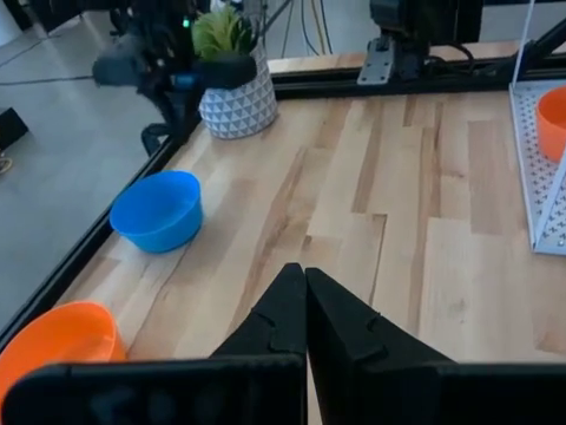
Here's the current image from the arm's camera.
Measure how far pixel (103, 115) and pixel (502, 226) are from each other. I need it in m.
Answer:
3.122 metres
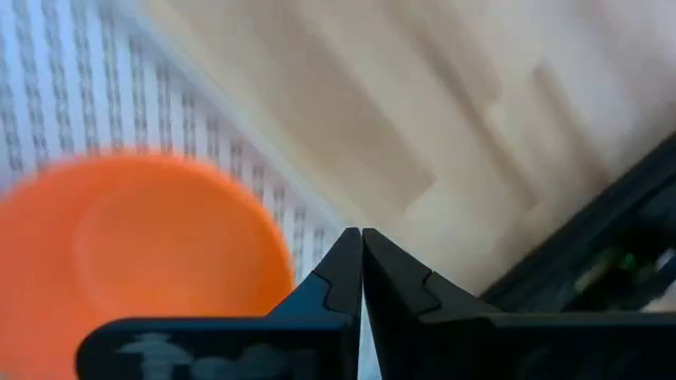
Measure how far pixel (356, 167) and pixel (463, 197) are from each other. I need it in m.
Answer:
0.067 metres
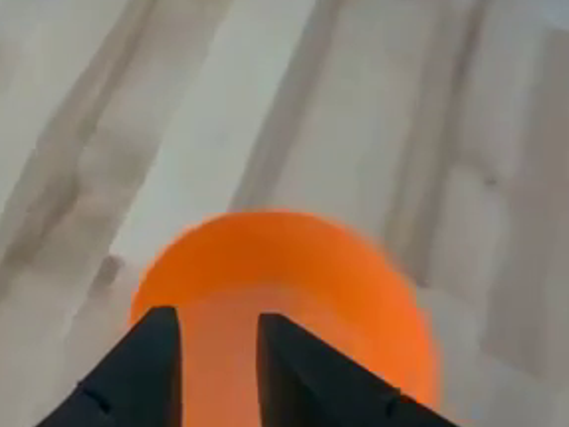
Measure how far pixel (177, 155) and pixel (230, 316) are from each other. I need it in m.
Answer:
0.089 metres
